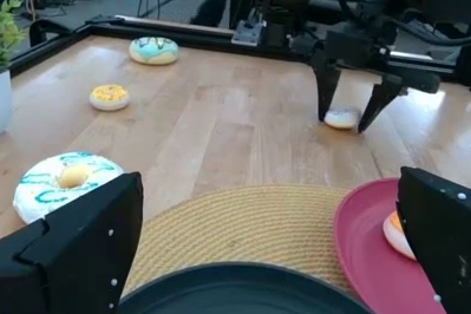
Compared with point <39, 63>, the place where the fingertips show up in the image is lower.
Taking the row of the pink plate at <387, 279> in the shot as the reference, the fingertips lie above it.
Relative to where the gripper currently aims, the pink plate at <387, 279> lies 0.10m right and 0.15m down.
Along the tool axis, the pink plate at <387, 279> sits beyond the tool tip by 0.12m.
